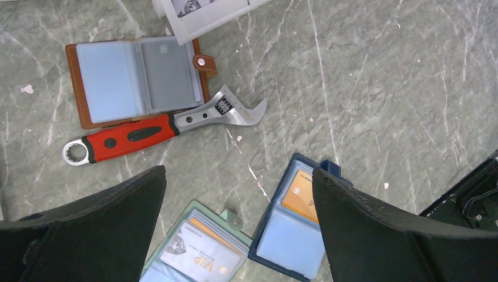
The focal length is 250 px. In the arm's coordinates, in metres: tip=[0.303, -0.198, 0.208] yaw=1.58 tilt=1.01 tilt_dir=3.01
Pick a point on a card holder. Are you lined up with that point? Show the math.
Card holder: pixel (288, 248)
Spot straight below the gripper: (211, 171)
Gap right in the image ≈ 0.104 m
Gap up in the image ≈ -0.102 m
Image right, in the arm's axes = (cos(yaw), sin(yaw)) = (cos(1.58), sin(1.58)) = (-0.009, 1.000)
Image up, in the arm's axes = (-sin(yaw), cos(yaw)) = (-1.000, -0.009)
Move = gap right × image right + gap up × image up = 0.104 × (-0.009, 1.000) + (-0.102) × (-1.000, -0.009) = (0.101, 0.105) m
Goal = tip + move = (0.303, -0.198) + (0.101, 0.105) = (0.404, -0.093) m
Distance to move = √(0.101² + 0.105²) = 0.146 m
Lined up (within 0.02 m)? 0.146 ≥ 0.02, so no
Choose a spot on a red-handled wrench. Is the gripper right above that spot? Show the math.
Red-handled wrench: pixel (116, 141)
Spot straight below the gripper: (211, 171)
Gap right in the image ≈ -0.115 m
Gap up in the image ≈ 0.034 m
Image right, in the arm's axes = (cos(yaw), sin(yaw)) = (cos(1.58), sin(1.58)) = (-0.009, 1.000)
Image up, in the arm's axes = (-sin(yaw), cos(yaw)) = (-1.000, -0.009)
Move = gap right × image right + gap up × image up = -0.115 × (-0.009, 1.000) + 0.034 × (-1.000, -0.009) = (-0.033, -0.115) m
Goal = tip + move = (0.303, -0.198) + (-0.033, -0.115) = (0.270, -0.313) m
Distance to move = √((-0.033)² + (-0.115)²) = 0.120 m
Lined up (within 0.02 m)? 0.120 ≥ 0.02, so no
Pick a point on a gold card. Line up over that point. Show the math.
Gold card: pixel (298, 202)
Spot straight below the gripper: (211, 171)
Gap right in the image ≈ 0.118 m
Gap up in the image ≈ -0.042 m
Image right, in the arm's axes = (cos(yaw), sin(yaw)) = (cos(1.58), sin(1.58)) = (-0.009, 1.000)
Image up, in the arm's axes = (-sin(yaw), cos(yaw)) = (-1.000, -0.009)
Move = gap right × image right + gap up × image up = 0.118 × (-0.009, 1.000) + (-0.042) × (-1.000, -0.009) = (0.041, 0.118) m
Goal = tip + move = (0.303, -0.198) + (0.041, 0.118) = (0.344, -0.080) m
Distance to move = √(0.041² + 0.118²) = 0.125 m
Lined up before the move (within 0.02 m)? 0.125 ≥ 0.02, so no
